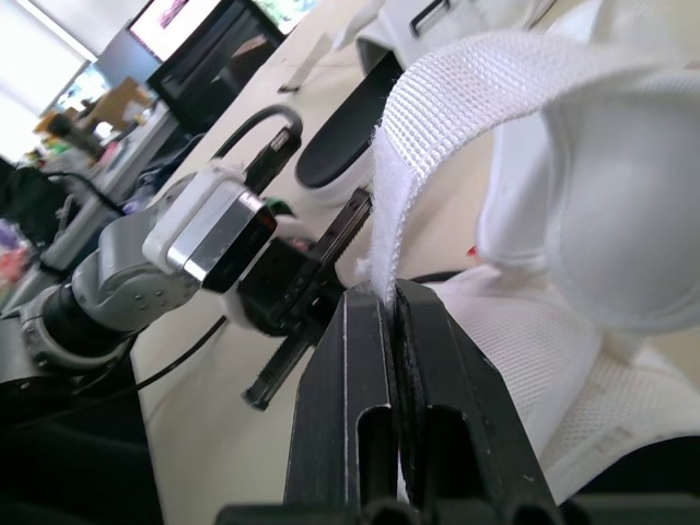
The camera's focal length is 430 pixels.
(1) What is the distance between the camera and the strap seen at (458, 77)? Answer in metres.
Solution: 0.081m
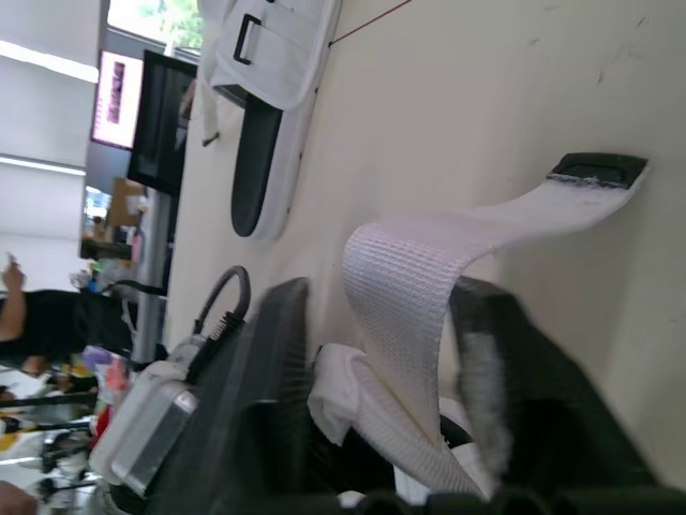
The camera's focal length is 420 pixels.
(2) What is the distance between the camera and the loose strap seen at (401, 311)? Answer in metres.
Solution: 0.083m
